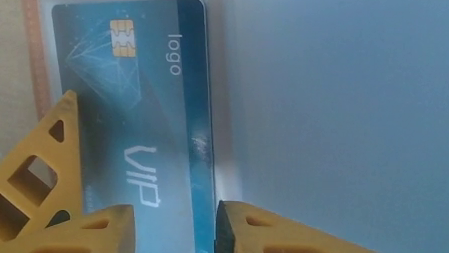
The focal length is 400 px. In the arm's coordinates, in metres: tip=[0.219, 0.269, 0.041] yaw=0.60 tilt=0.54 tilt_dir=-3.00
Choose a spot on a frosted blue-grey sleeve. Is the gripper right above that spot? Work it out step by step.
Frosted blue-grey sleeve: pixel (358, 92)
Going straight down, the gripper lands at: (214, 183)
Error right in the picture: about 0.035 m
Error up in the picture: about 0.032 m
Picture right, in the arm's axes = (cos(yaw), sin(yaw)) = (cos(0.60), sin(0.60)) = (0.825, 0.565)
Picture up, in the arm's axes = (-sin(yaw), cos(yaw)) = (-0.565, 0.825)
Move = error right * picture right + error up * picture up = 0.035 * (0.825, 0.565) + 0.032 * (-0.565, 0.825) = (0.011, 0.046) m
Goal = tip + move = (0.219, 0.269) + (0.011, 0.046) = (0.230, 0.315) m
Length of the move = sqrt(0.011^2 + 0.046^2) = 0.047 m
Lined up (within 0.02 m)? 0.047 >= 0.02, so no
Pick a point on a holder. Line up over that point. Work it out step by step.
Holder: pixel (39, 41)
Going straight down, the gripper lands at: (214, 183)
Error right in the picture: about -0.072 m
Error up in the picture: about 0.035 m
Picture right, in the arm's axes = (cos(yaw), sin(yaw)) = (cos(0.60), sin(0.60)) = (0.825, 0.565)
Picture up, in the arm's axes = (-sin(yaw), cos(yaw)) = (-0.565, 0.825)
Move = error right * picture right + error up * picture up = -0.072 * (0.825, 0.565) + 0.035 * (-0.565, 0.825) = (-0.079, -0.012) m
Goal = tip + move = (0.219, 0.269) + (-0.079, -0.012) = (0.140, 0.257) m
Length of the move = sqrt((-0.079)^2 + (-0.012)^2) = 0.080 m
Lined up before the move (within 0.02 m)? 0.080 >= 0.02, so no
